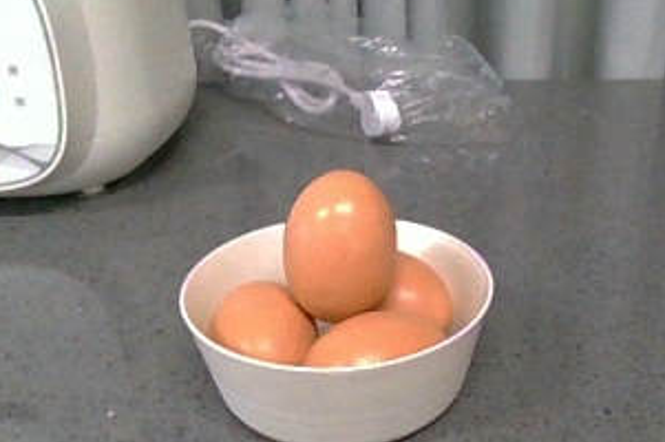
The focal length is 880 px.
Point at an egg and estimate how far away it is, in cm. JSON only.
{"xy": [341, 228], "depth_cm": 31.9}
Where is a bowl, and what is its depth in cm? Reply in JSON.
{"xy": [332, 409], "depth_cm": 30.1}
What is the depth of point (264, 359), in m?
0.318
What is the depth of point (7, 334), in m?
0.393
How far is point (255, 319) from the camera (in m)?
0.327
